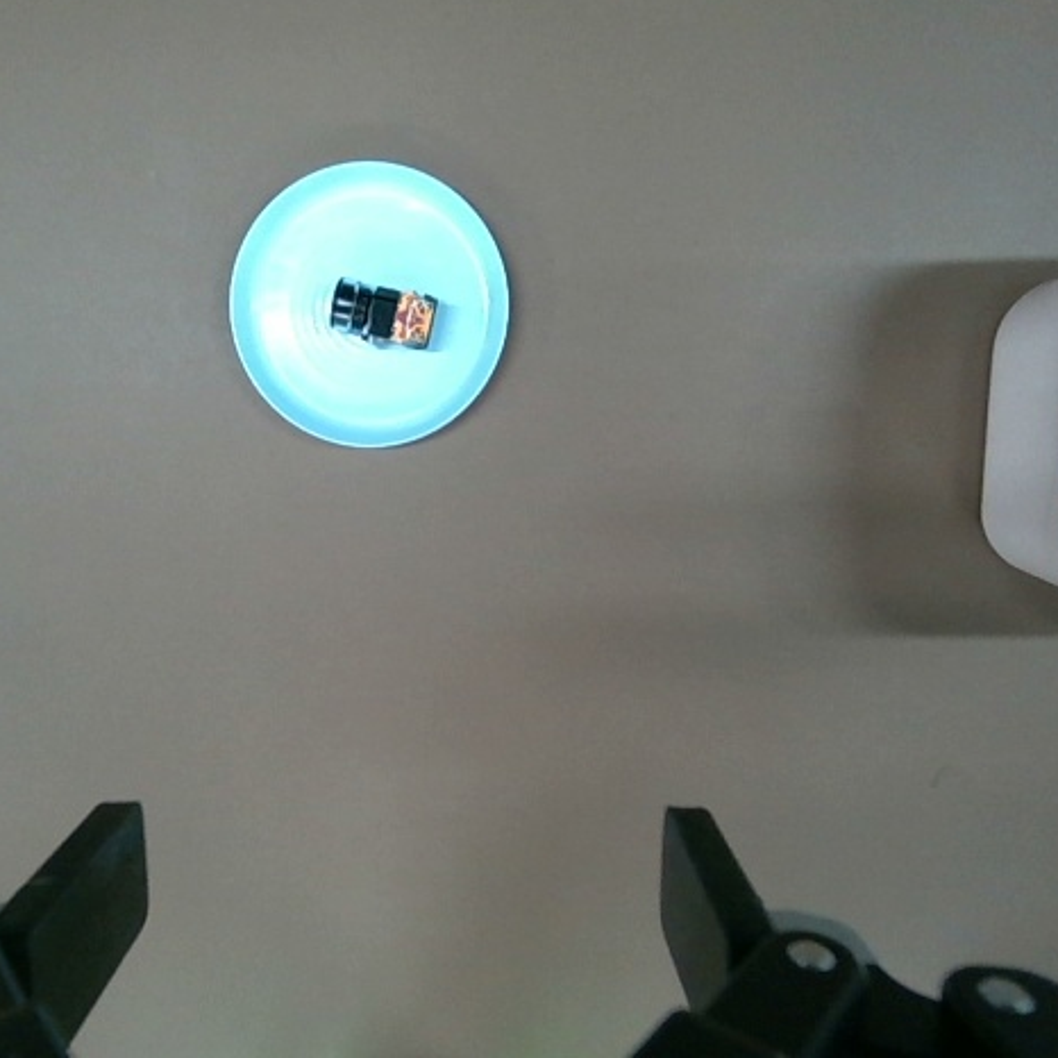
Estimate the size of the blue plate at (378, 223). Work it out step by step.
Actual span ~ 18.5 cm
Opposite edges: (368, 162), (368, 446)
Span in pixels = 446 - 162 = 284 px
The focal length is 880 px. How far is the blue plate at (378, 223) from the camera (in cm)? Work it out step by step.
Depth = focal length * actual span / span in pixels = 880 * 18.5 / 284 = 57.3 cm
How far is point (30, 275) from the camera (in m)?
0.601
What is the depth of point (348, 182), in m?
0.576
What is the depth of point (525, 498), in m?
0.615
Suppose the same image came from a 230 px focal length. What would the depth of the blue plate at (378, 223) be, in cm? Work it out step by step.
Depth = focal length * actual span / span in pixels = 230 * 18.5 / 284 = 15.0 cm
